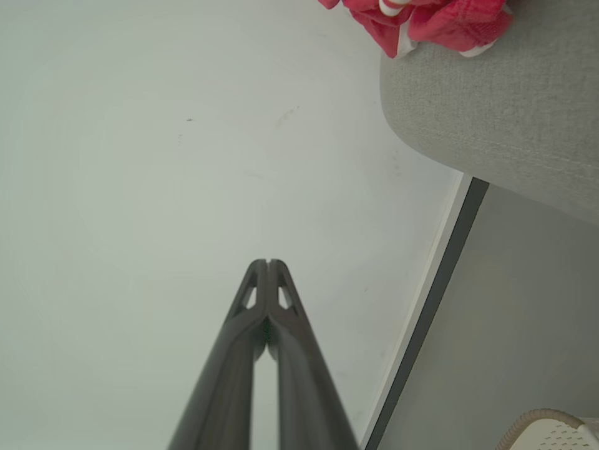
point (76, 305) distance to camera: 636 millimetres
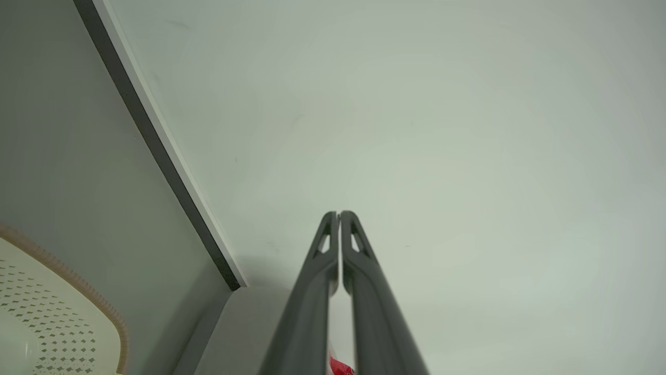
point (536, 204) distance to camera: 599 millimetres
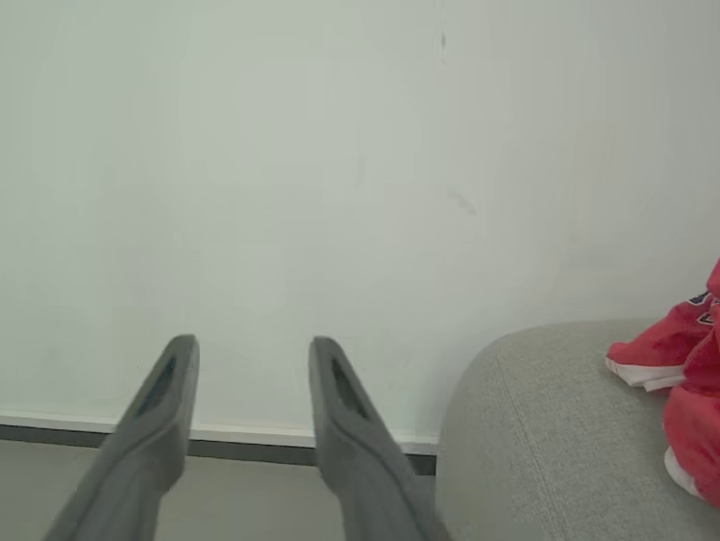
point (637, 67) distance to camera: 525 millimetres
